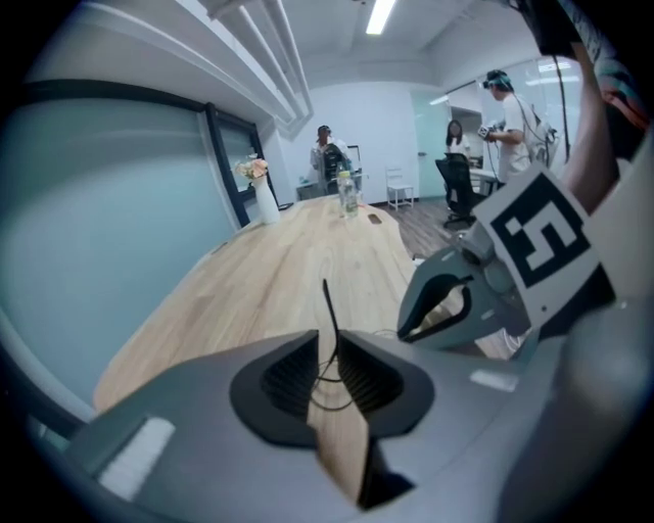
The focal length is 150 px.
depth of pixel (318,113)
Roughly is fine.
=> 2.3 m
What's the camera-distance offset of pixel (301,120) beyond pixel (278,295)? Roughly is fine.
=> 2.1 m
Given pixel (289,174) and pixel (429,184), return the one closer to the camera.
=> Pixel (289,174)
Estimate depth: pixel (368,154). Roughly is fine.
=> 2.7 m
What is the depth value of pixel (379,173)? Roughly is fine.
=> 2.9 m
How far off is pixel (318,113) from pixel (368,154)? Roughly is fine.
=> 1.3 m
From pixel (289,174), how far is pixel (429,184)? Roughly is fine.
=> 3.0 m
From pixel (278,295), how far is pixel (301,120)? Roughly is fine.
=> 3.4 m
